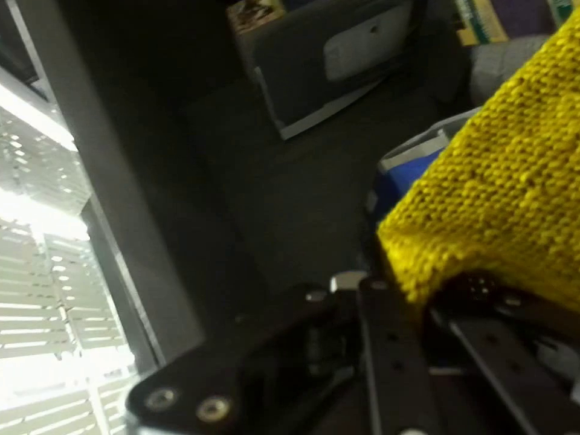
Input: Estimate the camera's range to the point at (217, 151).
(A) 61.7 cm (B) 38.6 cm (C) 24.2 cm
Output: A
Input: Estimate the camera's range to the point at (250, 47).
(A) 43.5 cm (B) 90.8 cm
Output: A
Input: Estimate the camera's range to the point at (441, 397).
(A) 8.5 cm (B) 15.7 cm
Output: A
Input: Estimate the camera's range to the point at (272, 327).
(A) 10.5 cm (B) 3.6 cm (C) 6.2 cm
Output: A
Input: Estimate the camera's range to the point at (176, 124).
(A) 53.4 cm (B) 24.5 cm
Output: A
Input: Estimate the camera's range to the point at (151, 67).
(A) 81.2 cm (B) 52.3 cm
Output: B
